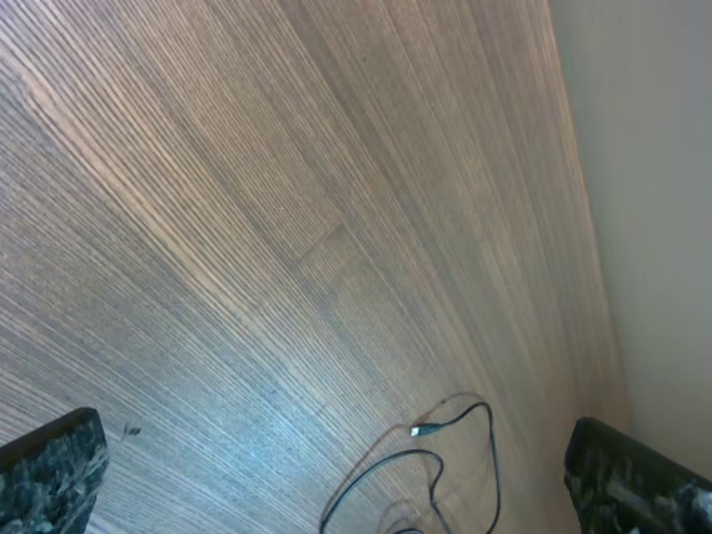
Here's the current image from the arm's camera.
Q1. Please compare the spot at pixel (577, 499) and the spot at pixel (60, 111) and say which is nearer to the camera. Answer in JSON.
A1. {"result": "spot at pixel (577, 499)"}

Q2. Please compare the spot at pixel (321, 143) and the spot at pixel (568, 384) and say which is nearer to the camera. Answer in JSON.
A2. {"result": "spot at pixel (321, 143)"}

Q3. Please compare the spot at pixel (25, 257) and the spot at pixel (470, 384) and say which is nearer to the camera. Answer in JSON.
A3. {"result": "spot at pixel (25, 257)"}

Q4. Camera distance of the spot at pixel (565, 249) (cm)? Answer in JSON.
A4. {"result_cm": 54}

